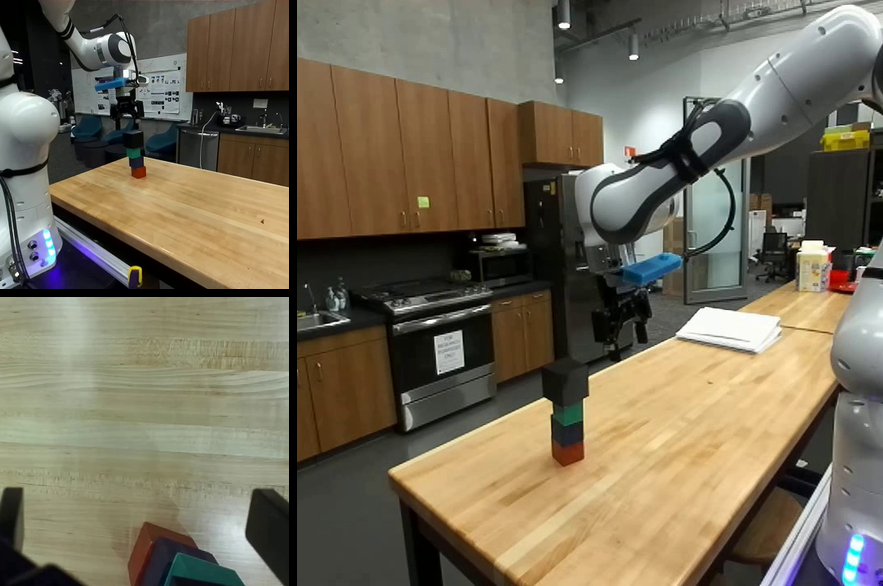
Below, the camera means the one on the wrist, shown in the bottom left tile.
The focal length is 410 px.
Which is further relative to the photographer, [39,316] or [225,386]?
[225,386]

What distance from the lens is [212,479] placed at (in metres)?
0.415

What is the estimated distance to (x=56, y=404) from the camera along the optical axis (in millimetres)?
389

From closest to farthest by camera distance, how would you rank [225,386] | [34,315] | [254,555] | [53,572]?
[53,572], [34,315], [225,386], [254,555]

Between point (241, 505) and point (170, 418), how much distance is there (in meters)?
0.111

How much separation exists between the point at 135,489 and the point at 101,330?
15.4 cm

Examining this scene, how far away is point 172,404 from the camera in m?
0.400

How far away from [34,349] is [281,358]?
222 millimetres

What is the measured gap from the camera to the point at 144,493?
411 millimetres

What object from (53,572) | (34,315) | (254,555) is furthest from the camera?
(254,555)

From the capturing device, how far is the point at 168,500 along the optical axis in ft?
1.360

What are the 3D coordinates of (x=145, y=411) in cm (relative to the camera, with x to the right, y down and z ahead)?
(0.1, -2.9, 39.9)

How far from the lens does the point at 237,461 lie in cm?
41.5

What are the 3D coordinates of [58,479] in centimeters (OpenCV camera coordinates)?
(-8.5, 3.8, 40.1)

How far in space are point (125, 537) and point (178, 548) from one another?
0.084 meters

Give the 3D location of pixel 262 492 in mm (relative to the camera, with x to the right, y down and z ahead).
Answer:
(41, 19, 159)

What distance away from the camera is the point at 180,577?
0.268 m

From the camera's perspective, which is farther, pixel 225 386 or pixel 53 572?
pixel 225 386

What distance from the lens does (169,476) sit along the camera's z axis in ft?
1.349

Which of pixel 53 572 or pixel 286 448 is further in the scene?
pixel 286 448

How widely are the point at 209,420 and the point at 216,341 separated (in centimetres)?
7.2

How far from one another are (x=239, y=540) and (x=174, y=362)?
186 mm

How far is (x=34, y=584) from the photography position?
0.086 meters
